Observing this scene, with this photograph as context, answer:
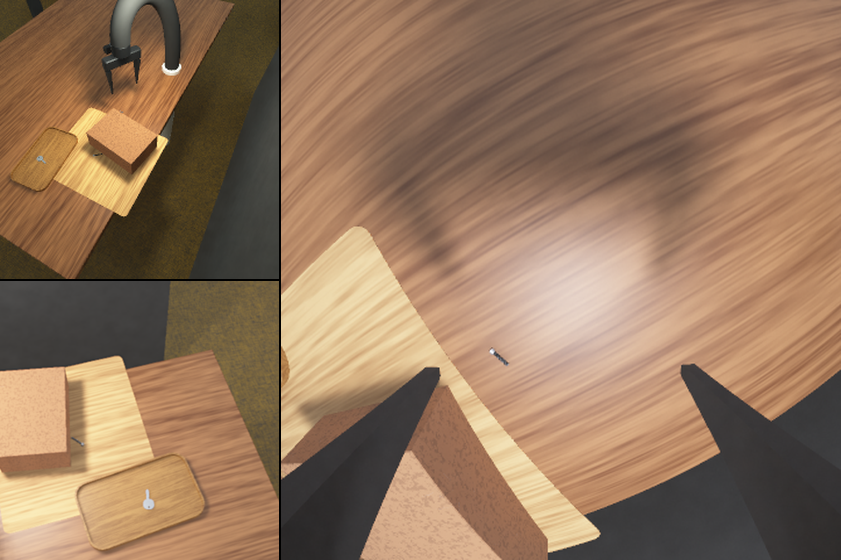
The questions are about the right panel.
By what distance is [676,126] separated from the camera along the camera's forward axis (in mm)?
199

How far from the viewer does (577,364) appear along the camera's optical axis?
23.7 cm

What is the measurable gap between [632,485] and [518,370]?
15.7 centimetres

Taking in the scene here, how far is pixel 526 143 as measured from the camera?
0.202 m

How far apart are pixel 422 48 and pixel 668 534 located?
30.55 inches

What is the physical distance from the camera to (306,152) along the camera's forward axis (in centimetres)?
20.0

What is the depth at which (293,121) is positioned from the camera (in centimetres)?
19.3

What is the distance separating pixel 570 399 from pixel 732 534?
0.493 metres

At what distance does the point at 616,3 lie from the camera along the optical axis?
7.00 inches

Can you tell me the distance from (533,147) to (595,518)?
75.2cm

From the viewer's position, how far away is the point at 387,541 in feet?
0.625

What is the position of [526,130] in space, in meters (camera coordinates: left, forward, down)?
(0.022, 0.200, -0.094)

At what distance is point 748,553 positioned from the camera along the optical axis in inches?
14.65

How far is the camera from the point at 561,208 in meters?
0.212

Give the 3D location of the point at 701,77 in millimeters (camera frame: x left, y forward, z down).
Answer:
(-95, 190, -138)

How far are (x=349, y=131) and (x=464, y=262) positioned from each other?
0.132 meters

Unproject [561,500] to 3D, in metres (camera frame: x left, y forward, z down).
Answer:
(0.001, 0.270, 0.203)

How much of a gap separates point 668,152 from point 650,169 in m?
0.017
